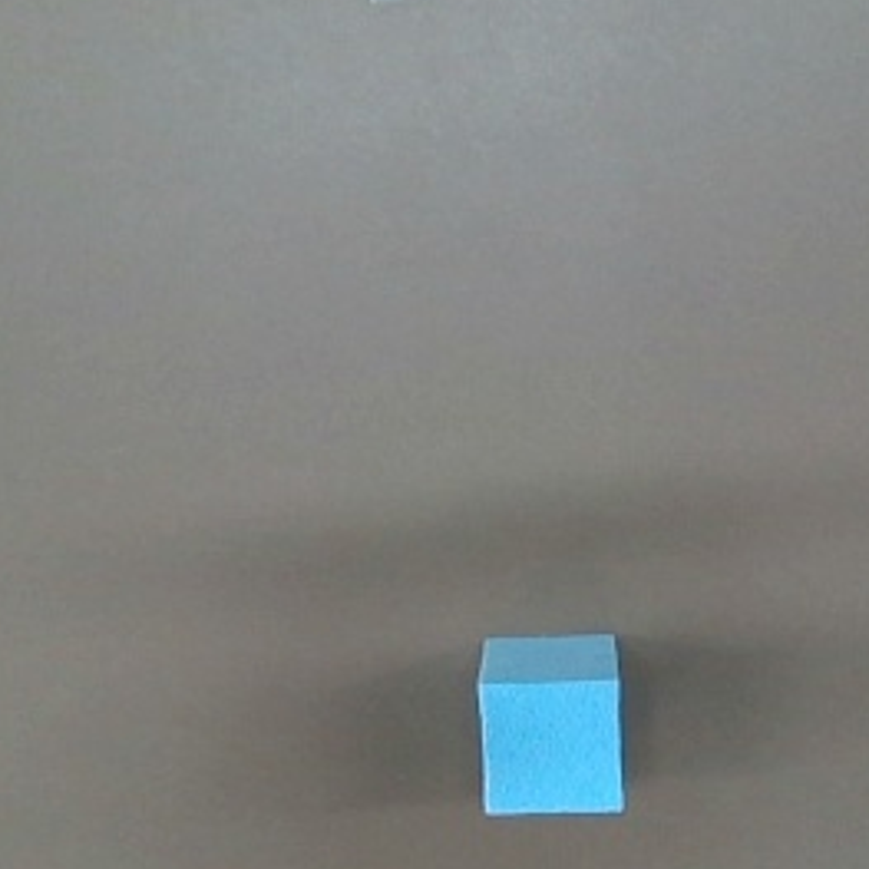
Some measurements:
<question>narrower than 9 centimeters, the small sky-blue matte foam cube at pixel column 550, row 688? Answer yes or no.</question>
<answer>yes</answer>
